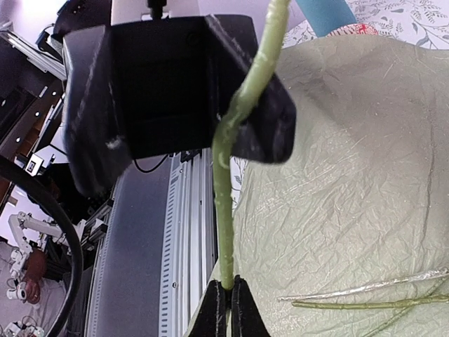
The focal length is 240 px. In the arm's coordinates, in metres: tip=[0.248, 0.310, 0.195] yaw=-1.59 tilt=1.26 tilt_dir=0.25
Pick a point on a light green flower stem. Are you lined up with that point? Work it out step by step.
Light green flower stem: at (245, 98)
Spot straight below the gripper: (343, 306)
Offset right in the image ≈ 0.049 m, after correcting for the viewing angle (in raw pixels, the point is left of the landing spot)
Offset up in the image ≈ 0.032 m
Image right, in the arm's axes = (cos(yaw), sin(yaw)) = (cos(-1.59), sin(-1.59)) = (-0.019, -1.000)
Image up, in the arm's axes = (-sin(yaw), cos(yaw)) = (1.000, -0.019)
Move = offset right · image right + offset up · image up = 0.049 · (-0.019, -1.000) + 0.032 · (1.000, -0.019) = (0.031, -0.050) m
Target = tip + move = (0.248, 0.310) + (0.031, -0.050) = (0.279, 0.260) m
Length of the move = √(0.031² + (-0.050)²) = 0.059 m
Lined up (within 0.02 m)? 0.059 ≥ 0.02, so no
